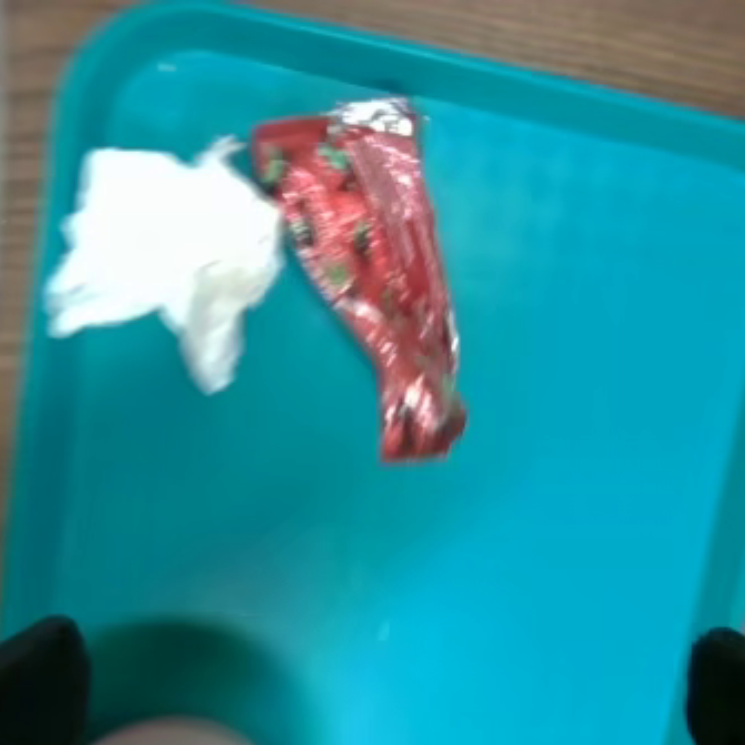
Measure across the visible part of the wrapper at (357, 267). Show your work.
Real span ≈ 13.2 cm
Edge pixels: (331, 115), (392, 461)
Apparent span = √((392 - 331)² + (461 - 115)²) = 351 px
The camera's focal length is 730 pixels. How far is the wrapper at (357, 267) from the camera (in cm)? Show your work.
Distance = focal length × real span / apparent span = 730 × 13.2 / 351 = 27.5 cm
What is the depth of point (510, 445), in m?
0.302
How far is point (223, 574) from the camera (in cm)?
29.1
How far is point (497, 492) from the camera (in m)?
0.304
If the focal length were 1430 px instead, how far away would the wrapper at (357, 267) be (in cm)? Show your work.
Distance = focal length × real span / apparent span = 1430 × 13.2 / 351 = 53.8 cm
